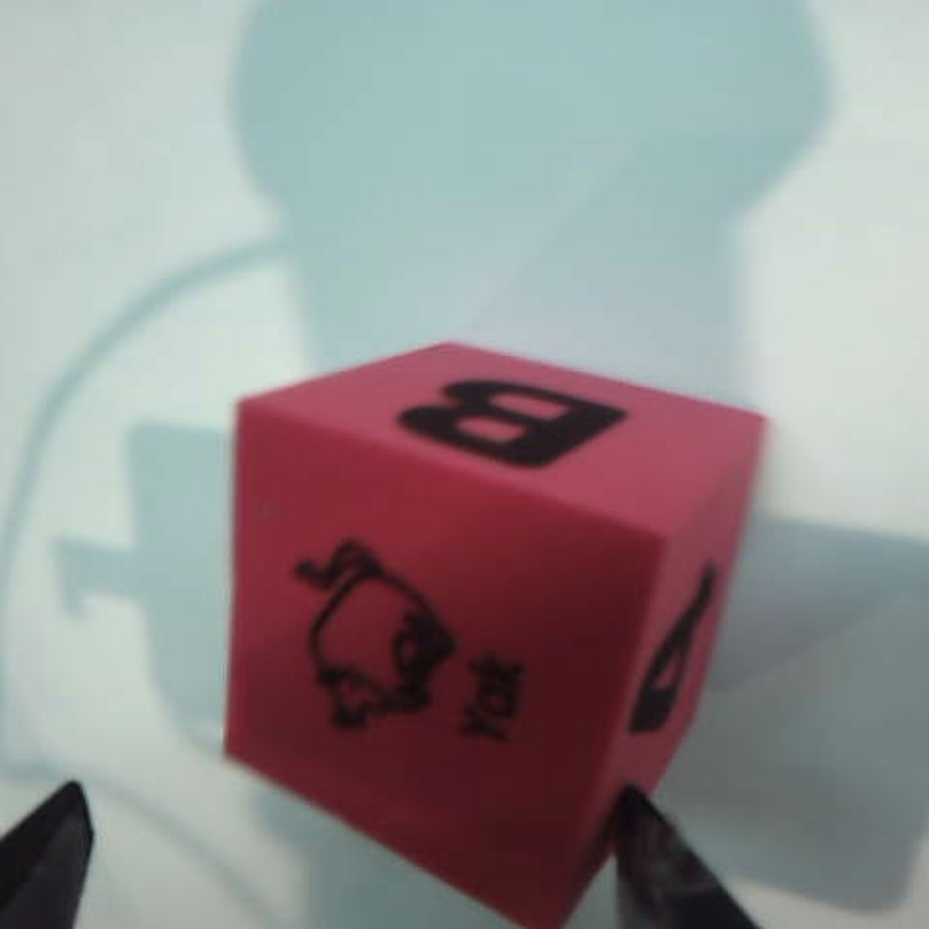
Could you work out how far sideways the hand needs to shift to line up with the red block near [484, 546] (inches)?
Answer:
right: 0.6 in
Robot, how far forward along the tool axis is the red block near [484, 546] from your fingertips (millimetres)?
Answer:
7 mm
